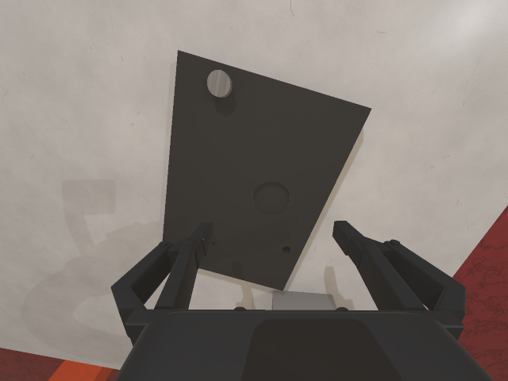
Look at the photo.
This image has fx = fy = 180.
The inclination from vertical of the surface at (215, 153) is 90 degrees.
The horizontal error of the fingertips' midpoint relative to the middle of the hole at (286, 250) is 5 cm.
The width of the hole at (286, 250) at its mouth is 1 cm.
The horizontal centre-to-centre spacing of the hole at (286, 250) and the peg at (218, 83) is 16 cm.
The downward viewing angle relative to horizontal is 67 degrees.
